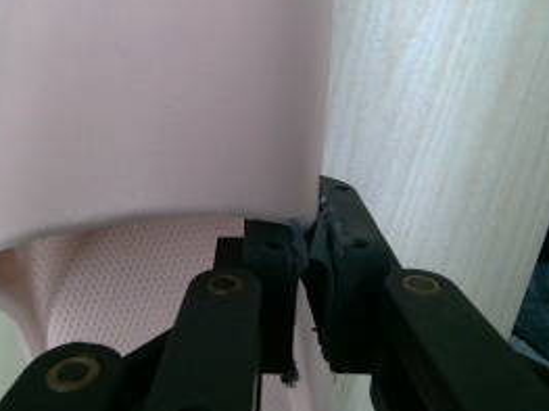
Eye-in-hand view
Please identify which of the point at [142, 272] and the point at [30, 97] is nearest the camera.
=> point at [30, 97]
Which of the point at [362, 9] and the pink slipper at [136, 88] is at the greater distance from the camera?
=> point at [362, 9]
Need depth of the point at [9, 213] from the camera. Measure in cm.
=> 8.5
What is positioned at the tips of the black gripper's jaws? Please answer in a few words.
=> The edge of a pale pink item
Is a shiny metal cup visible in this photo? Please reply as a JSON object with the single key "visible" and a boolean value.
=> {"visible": false}
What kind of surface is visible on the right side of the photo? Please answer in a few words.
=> A light wood-grain surface
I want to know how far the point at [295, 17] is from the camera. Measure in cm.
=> 9.5
